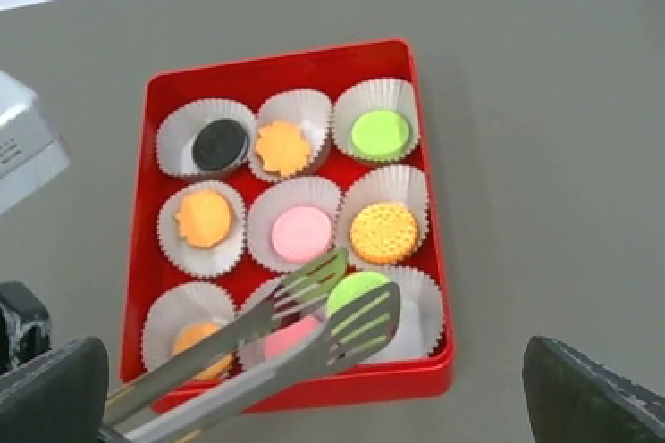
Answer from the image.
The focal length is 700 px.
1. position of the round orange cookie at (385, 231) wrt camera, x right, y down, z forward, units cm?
[3.7, -1.7, 48.6]
